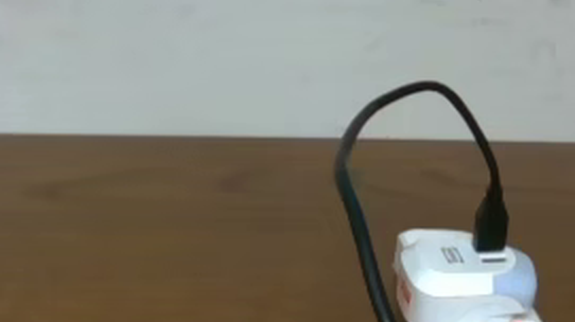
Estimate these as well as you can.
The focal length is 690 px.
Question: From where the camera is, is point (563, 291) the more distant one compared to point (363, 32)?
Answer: no

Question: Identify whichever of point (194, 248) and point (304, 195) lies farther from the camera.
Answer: point (304, 195)

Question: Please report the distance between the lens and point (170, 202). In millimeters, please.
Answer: 521

